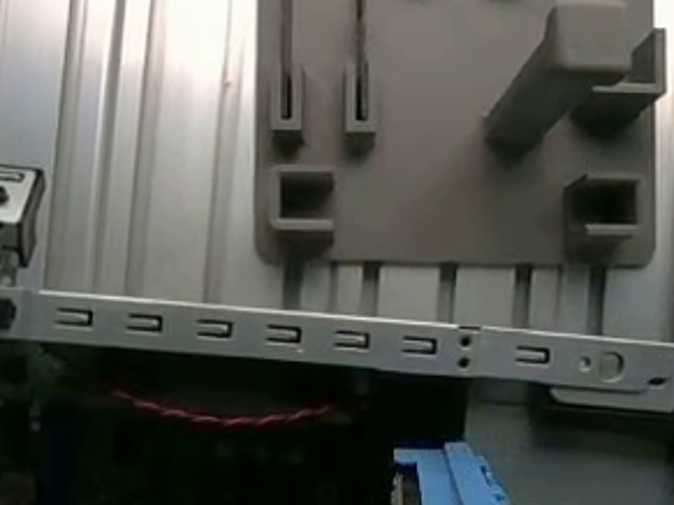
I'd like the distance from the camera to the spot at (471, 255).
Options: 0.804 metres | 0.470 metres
0.470 metres

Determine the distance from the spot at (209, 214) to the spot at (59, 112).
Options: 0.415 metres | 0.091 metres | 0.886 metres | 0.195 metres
0.091 metres

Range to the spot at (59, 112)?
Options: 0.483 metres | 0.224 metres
0.483 metres

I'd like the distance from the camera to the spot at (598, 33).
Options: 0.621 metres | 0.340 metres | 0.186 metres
0.340 metres

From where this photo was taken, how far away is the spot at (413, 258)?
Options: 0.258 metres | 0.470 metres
0.470 metres

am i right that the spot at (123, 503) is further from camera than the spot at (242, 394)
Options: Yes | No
Yes

